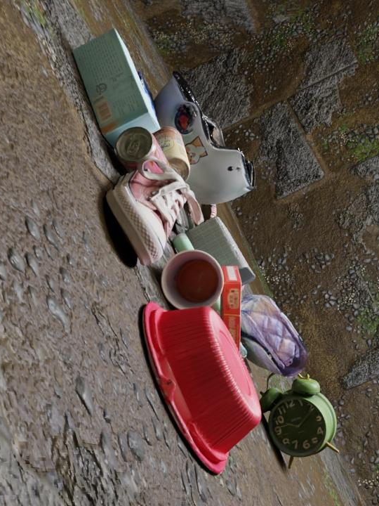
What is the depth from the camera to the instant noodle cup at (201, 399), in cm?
68.3
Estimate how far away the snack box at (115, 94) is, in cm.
94.2
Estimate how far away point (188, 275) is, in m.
0.821
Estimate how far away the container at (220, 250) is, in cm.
114.3
